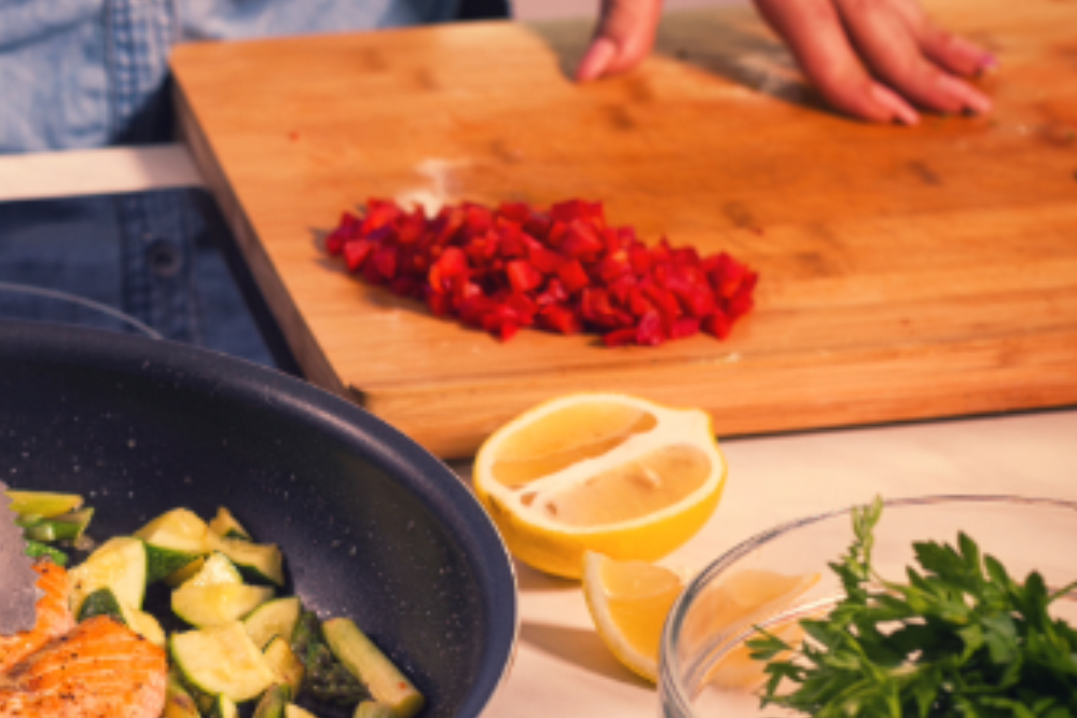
length of the sliced lemon @ (599, 480): 6.3 centimeters
length estimate for the chopped red pepper: 12.3 centimeters
3D distance between the sliced lemon @ (599, 480) and the chopped red pepper @ (544, 270): 9.7 centimeters
camera range to the sliced lemon @ (599, 480): 65.2 centimeters
